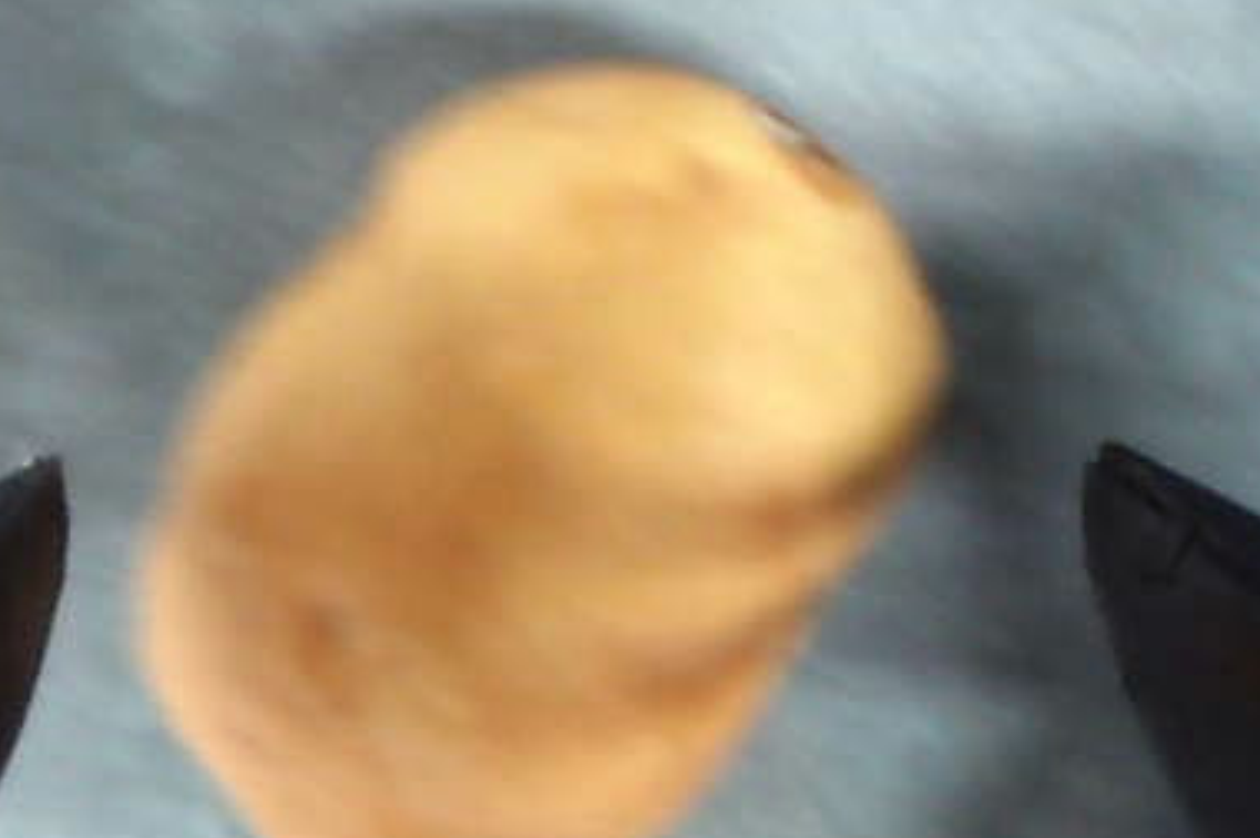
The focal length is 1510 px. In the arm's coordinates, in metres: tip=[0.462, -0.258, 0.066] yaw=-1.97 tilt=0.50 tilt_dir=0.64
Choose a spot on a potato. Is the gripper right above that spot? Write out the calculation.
Potato: pixel (536, 493)
Spot straight below the gripper: (579, 503)
Offset right in the picture ≈ -0.003 m
Offset up in the picture ≈ 0.001 m
Picture right, in the arm's axes = (cos(yaw), sin(yaw)) = (cos(-1.97), sin(-1.97)) = (-0.389, -0.921)
Picture up, in the arm's axes = (-sin(yaw), cos(yaw)) = (0.921, -0.389)
Move = offset right × picture right + offset up × picture up = -0.003 × (-0.389, -0.921) + 0.001 × (0.921, -0.389) = (0.002, 0.002) m
New position = tip + move = (0.462, -0.258) + (0.002, 0.002) = (0.464, -0.256) m
Distance to move = √(0.002² + 0.002²) = 0.003 m
Lined up (within 0.02 m)? 0.003 < 0.02, so yes
